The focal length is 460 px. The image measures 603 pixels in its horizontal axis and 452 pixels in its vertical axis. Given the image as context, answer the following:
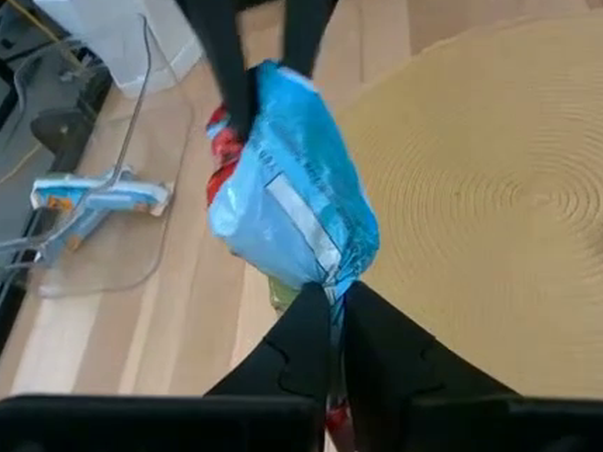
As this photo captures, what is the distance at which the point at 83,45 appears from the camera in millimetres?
523

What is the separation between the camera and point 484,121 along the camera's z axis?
1.188 feet

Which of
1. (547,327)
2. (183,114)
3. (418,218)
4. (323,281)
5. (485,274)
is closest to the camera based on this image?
(323,281)

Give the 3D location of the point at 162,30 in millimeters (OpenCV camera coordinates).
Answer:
(-160, -225, 511)

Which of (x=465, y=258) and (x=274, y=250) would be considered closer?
(x=274, y=250)

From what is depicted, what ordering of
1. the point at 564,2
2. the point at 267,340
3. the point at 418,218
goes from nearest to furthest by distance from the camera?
the point at 267,340 → the point at 418,218 → the point at 564,2

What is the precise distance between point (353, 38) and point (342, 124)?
129 millimetres

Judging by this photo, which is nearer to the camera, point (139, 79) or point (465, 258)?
point (465, 258)

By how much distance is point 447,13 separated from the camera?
0.453 metres

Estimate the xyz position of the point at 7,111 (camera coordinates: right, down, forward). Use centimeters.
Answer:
(-203.3, -79.4, 300.1)

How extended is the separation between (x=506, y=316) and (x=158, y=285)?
0.885ft

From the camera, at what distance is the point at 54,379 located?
0.368 meters

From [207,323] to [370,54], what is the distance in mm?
307

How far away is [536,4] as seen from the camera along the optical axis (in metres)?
0.418

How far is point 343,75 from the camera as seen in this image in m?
0.458

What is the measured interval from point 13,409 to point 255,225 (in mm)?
76

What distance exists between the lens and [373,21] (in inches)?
19.25

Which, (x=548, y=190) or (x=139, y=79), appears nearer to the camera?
(x=548, y=190)

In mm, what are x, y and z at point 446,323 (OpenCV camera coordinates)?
(89, 60, 287)

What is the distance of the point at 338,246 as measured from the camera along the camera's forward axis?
10.4cm

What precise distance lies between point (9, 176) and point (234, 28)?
9.712 feet

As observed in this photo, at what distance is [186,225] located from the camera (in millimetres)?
416

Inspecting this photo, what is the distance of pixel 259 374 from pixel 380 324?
0.089 feet
